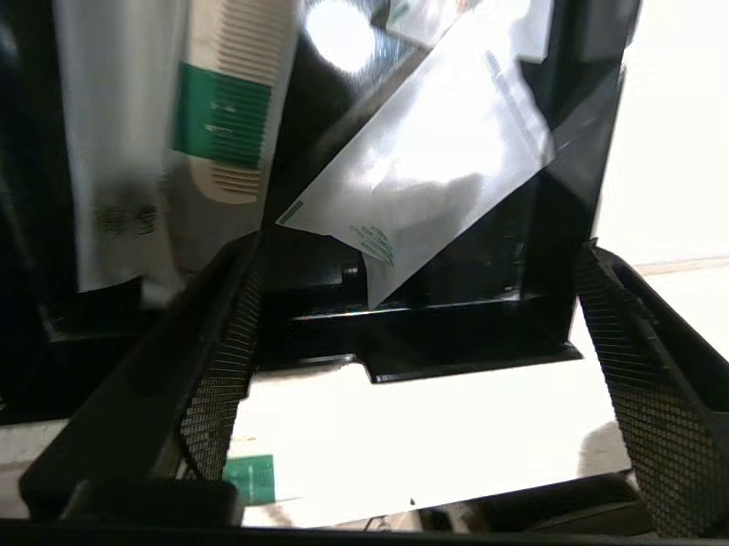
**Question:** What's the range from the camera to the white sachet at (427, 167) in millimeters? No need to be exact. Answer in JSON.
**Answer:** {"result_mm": 175}

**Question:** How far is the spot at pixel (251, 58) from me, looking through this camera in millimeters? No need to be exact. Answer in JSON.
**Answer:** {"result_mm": 164}

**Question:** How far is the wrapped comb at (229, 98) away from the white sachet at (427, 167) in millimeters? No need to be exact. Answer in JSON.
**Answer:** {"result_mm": 71}

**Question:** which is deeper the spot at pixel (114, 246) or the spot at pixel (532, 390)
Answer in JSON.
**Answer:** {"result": "spot at pixel (532, 390)"}

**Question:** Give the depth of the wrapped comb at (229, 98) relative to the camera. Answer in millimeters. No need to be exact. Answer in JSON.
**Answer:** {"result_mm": 168}

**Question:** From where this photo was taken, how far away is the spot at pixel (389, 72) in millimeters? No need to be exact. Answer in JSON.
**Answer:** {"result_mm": 171}

